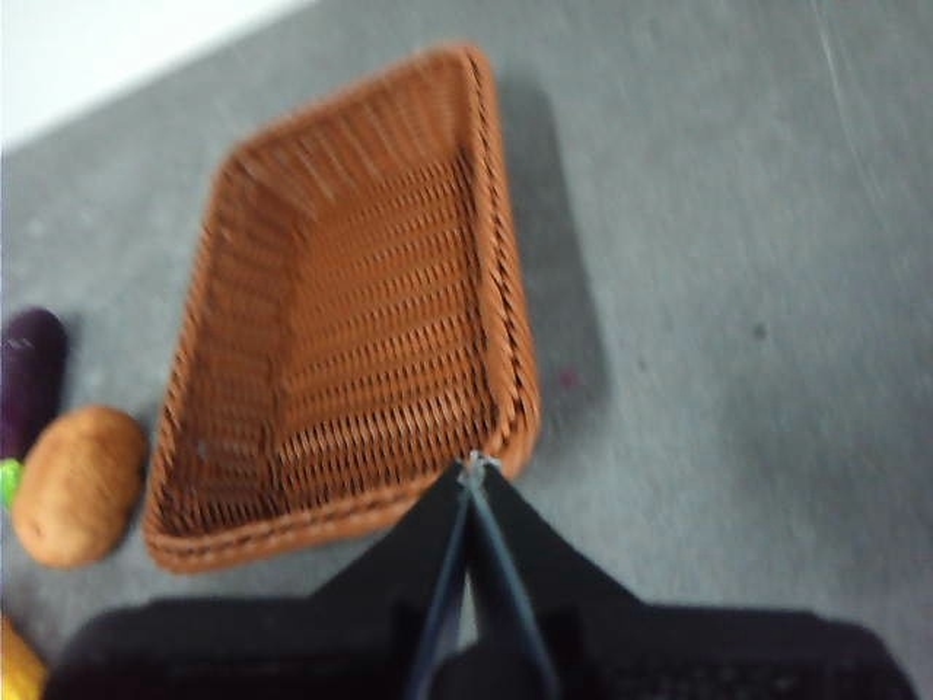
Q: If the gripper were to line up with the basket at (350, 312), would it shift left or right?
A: Left, no doubt.
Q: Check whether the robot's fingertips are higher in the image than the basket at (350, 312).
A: No.
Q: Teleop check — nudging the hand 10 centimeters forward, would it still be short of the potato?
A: yes
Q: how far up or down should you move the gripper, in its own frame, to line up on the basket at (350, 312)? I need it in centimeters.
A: Go 5.0 centimeters down.
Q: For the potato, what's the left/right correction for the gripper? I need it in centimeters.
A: Just about 21.3 centimeters left.
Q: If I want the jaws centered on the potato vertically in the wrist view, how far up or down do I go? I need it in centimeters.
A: I'd say 12.4 centimeters down.
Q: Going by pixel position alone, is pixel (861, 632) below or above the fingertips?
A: Pixel (861, 632) appears below the fingertips in the picture.
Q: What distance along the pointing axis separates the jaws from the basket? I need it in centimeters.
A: Still 25.9 centimeters.
